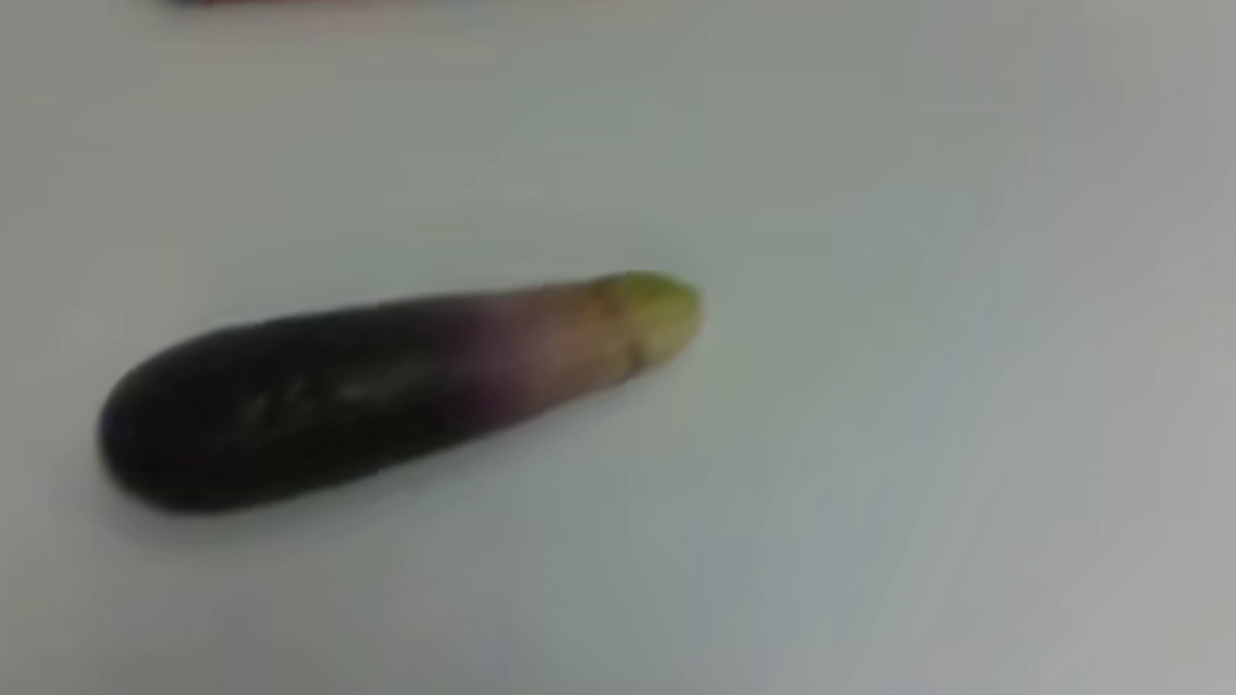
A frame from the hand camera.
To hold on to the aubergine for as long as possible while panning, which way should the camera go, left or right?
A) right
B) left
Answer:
B
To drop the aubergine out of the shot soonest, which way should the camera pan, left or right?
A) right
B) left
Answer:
A
